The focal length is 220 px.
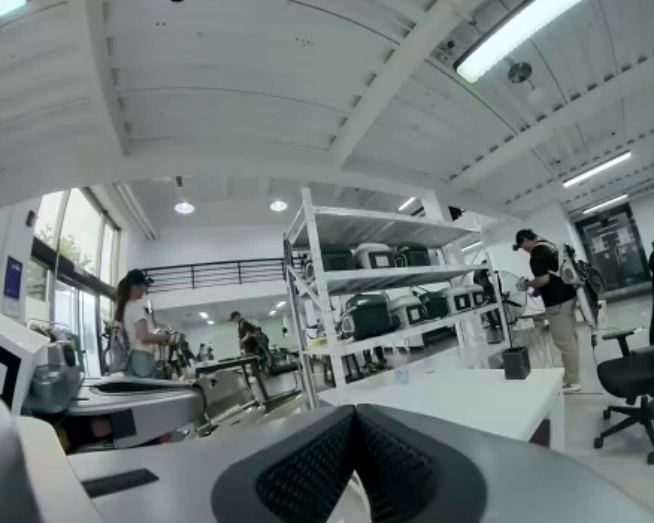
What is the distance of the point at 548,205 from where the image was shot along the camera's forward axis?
11.306 feet

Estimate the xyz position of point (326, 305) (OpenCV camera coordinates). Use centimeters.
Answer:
(-0.7, 22.7, 115.2)

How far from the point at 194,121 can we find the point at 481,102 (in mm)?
2442

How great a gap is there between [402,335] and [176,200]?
611.4 centimetres

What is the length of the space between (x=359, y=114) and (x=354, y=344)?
174.6 centimetres

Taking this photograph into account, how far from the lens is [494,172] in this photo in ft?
8.62

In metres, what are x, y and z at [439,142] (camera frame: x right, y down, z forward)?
(1.179, -1.335, 2.164)

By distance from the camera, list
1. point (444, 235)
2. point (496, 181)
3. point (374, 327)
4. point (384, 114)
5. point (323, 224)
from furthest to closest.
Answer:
1. point (496, 181)
2. point (444, 235)
3. point (384, 114)
4. point (323, 224)
5. point (374, 327)

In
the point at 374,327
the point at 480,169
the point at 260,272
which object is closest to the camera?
the point at 374,327

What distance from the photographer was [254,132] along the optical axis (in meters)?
1.82

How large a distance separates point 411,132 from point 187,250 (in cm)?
643.3

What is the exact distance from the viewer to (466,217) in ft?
14.40

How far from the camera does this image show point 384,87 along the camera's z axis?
1415mm

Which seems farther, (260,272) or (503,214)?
(260,272)

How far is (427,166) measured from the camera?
100.33 inches

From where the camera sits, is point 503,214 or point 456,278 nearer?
point 456,278

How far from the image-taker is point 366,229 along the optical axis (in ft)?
5.62

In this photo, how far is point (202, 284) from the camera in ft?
19.86

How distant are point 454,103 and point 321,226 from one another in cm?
167.7

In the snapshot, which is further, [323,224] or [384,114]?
[384,114]

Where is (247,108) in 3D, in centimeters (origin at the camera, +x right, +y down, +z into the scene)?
(-63.3, -117.7, 158.5)

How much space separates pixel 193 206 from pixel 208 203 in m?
0.41

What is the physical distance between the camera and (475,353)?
1.64 m
